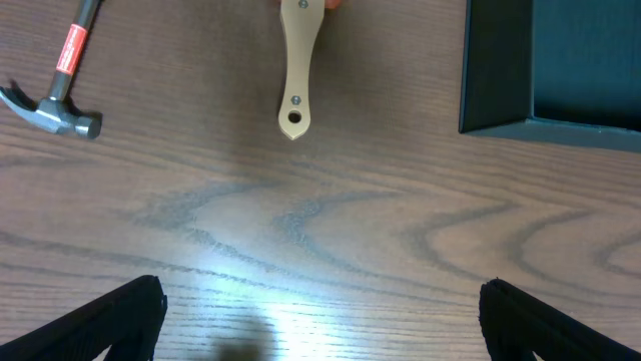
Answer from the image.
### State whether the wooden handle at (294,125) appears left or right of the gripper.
left

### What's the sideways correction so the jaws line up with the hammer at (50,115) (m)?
0.191 m left

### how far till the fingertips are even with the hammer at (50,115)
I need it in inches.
6.0 in

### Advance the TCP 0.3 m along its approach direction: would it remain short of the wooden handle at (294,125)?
no

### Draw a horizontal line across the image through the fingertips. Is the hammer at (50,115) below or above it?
above

